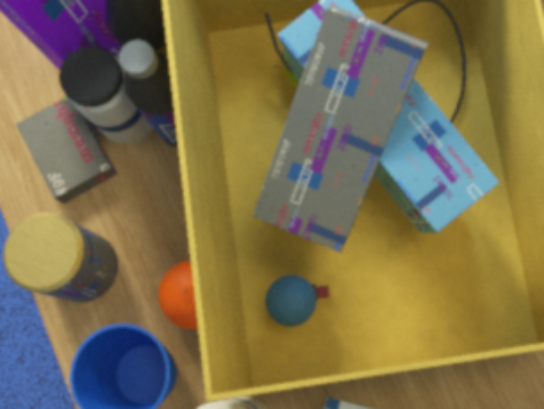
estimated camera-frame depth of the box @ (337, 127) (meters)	0.575
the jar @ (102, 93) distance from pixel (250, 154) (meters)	0.173
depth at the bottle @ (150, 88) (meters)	0.676
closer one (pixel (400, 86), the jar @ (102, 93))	pixel (400, 86)
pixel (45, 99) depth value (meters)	0.846
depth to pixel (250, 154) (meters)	0.802
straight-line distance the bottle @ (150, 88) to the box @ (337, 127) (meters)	0.194
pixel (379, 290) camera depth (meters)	0.754
